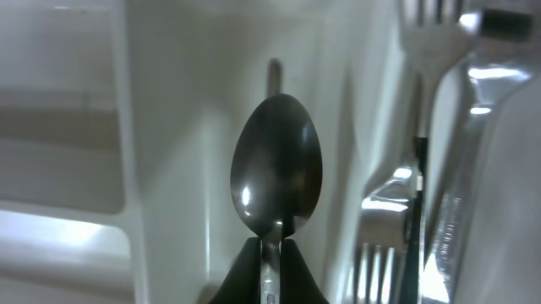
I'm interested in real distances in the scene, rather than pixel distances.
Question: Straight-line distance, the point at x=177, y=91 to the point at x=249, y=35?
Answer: 0.046 m

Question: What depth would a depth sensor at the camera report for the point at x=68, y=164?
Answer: 0.162 m

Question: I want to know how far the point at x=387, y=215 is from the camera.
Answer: 0.137 m

